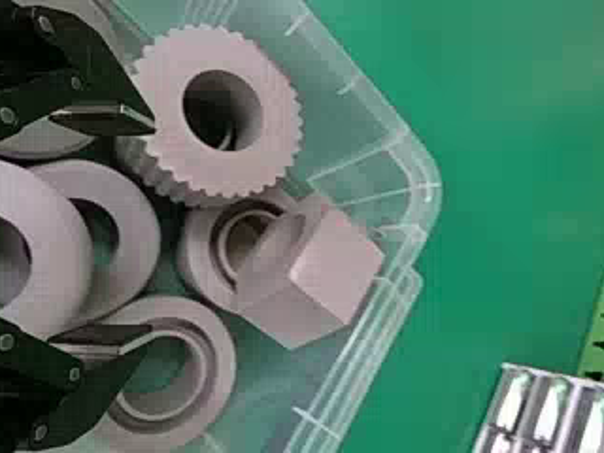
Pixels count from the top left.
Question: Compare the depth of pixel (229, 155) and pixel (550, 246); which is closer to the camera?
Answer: pixel (229, 155)

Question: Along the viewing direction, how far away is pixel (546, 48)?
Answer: approximately 61.0 cm

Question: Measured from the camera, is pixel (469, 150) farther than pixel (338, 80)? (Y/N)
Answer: Y

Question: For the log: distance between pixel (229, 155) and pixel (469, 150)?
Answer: approximately 37.1 cm

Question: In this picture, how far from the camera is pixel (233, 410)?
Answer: approximately 27.6 cm

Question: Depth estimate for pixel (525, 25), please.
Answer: approximately 59.0 cm

